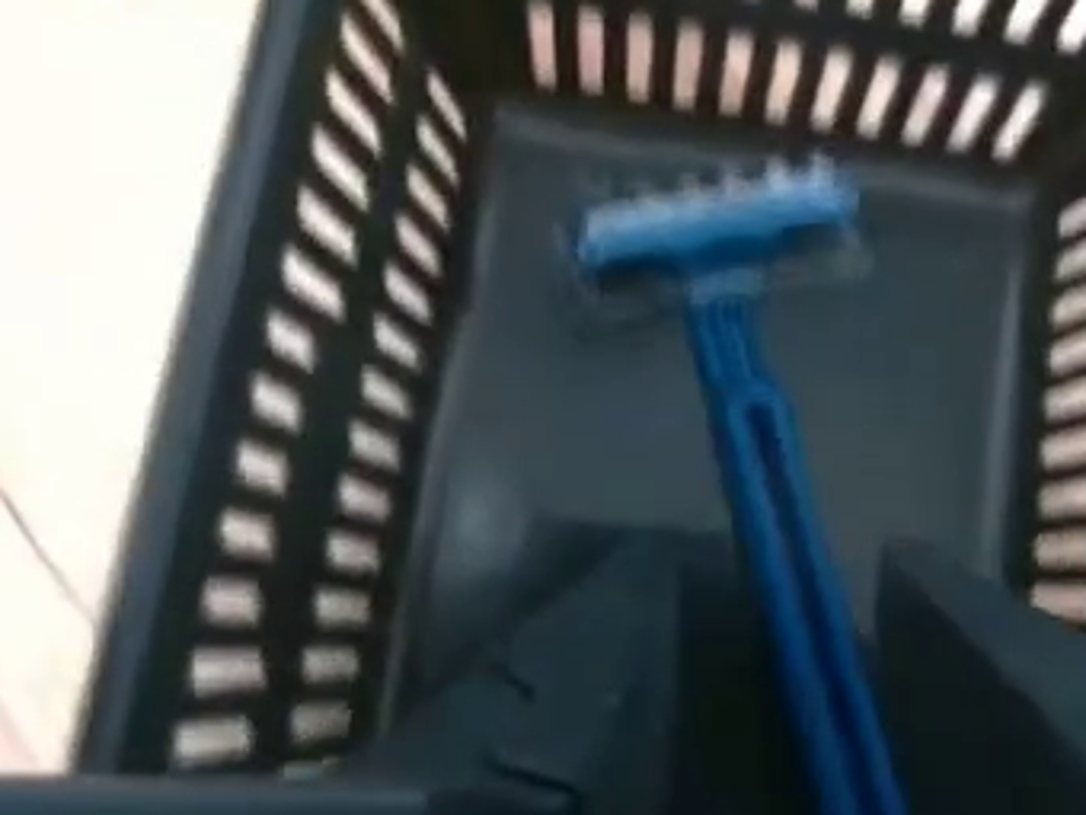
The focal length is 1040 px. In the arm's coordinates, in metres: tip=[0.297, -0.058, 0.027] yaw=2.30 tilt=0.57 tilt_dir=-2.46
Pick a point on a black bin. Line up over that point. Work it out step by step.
Black bin: pixel (327, 458)
Going straight down, the gripper lands at: (768, 583)
Error right in the picture ~ -0.052 m
Error up in the picture ~ 0.013 m
Picture right, in the arm's axes = (cos(yaw), sin(yaw)) = (cos(2.30), sin(2.30)) = (-0.666, 0.746)
Picture up, in the arm's axes = (-sin(yaw), cos(yaw)) = (-0.746, -0.666)
Move = error right * picture right + error up * picture up = -0.052 * (-0.666, 0.746) + 0.013 * (-0.746, -0.666) = (0.025, -0.047) m
Goal = tip + move = (0.297, -0.058) + (0.025, -0.047) = (0.322, -0.105) m
Distance to move = sqrt(0.025**2 + (-0.047)**2) = 0.053 m
Lined up to begin with (within 0.02 m)? 0.053 >= 0.02, so no
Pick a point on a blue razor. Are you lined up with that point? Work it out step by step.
Blue razor: pixel (739, 391)
Going straight down, the gripper lands at: (768, 583)
Error right in the picture ~ -0.004 m
Error up in the picture ~ 0.026 m
Picture right, in the arm's axes = (cos(yaw), sin(yaw)) = (cos(2.30), sin(2.30)) = (-0.666, 0.746)
Picture up, in the arm's axes = (-sin(yaw), cos(yaw)) = (-0.746, -0.666)
Move = error right * picture right + error up * picture up = -0.004 * (-0.666, 0.746) + 0.026 * (-0.746, -0.666) = (-0.017, -0.020) m
Goal = tip + move = (0.297, -0.058) + (-0.017, -0.020) = (0.280, -0.078) m
Distance to move = sqrt((-0.017)**2 + (-0.020)**2) = 0.026 m
Lined up (within 0.02 m)? 0.026 >= 0.02, so no
